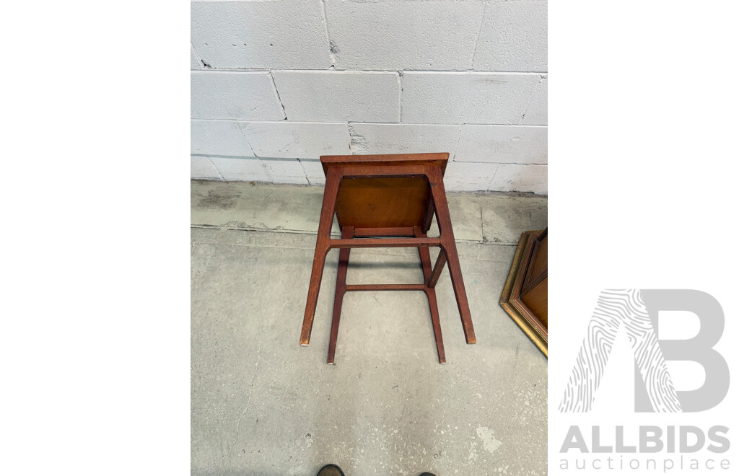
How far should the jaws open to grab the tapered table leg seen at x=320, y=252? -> roughly 0.024 m
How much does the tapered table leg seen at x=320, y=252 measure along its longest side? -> roughly 0.403 m
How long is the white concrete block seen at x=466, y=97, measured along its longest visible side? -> roughly 0.382 m
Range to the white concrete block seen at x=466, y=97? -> roughly 1.047 m
